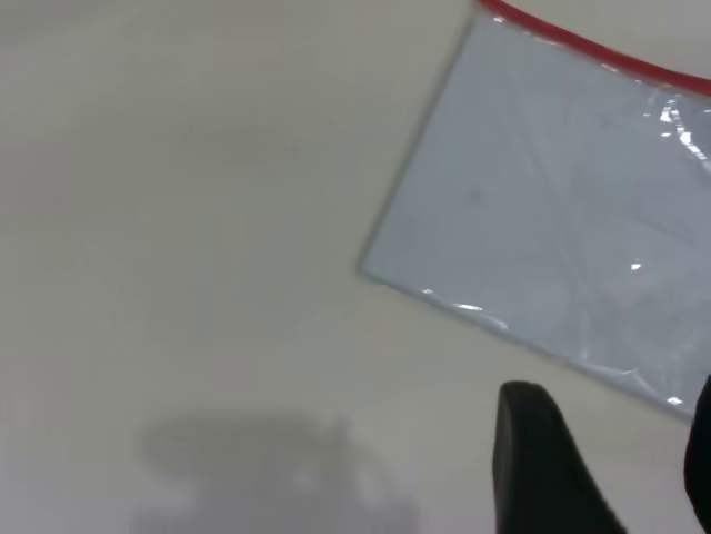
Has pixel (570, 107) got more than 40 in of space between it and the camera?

No

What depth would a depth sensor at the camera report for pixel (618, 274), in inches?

18.5 in

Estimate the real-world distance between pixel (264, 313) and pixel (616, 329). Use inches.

9.2 in

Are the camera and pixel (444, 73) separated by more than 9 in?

Yes

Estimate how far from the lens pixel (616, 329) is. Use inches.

18.2 in

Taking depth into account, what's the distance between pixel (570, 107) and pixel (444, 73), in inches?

3.7 in

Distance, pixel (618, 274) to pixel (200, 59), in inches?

12.7 in

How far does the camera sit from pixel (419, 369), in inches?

17.3 in

